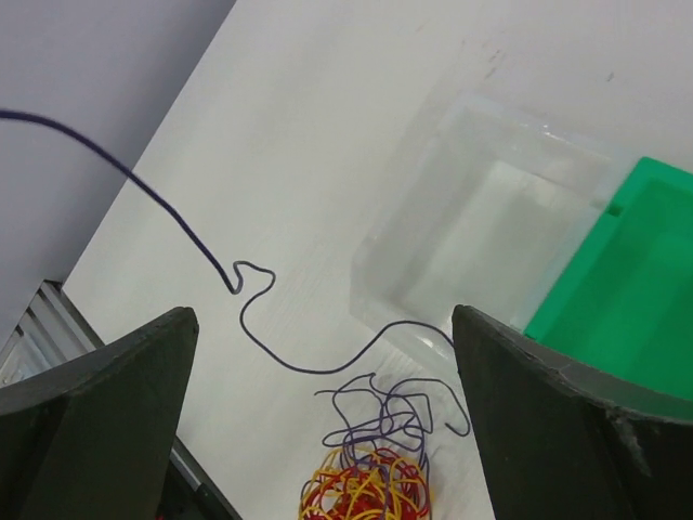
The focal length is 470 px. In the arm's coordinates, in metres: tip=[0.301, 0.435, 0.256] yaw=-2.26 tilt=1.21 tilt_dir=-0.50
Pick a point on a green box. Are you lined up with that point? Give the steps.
Green box: pixel (664, 308)
Spot straight below the gripper: (465, 360)
Gap right in the image: about 0.131 m
Gap up in the image: about 0.029 m
Image right, in the arm's axes = (cos(yaw), sin(yaw)) = (cos(-2.26), sin(-2.26)) = (-0.636, -0.772)
Image up, in the arm's axes = (-sin(yaw), cos(yaw)) = (0.772, -0.636)
Move = gap right * image right + gap up * image up = 0.131 * (-0.636, -0.772) + 0.029 * (0.772, -0.636) = (-0.061, -0.120) m
Goal = tip + move = (0.301, 0.435) + (-0.061, -0.120) = (0.240, 0.315) m
Distance to move = sqrt((-0.061)^2 + (-0.120)^2) = 0.135 m
Lined up (within 0.02 m)? 0.135 >= 0.02, so no
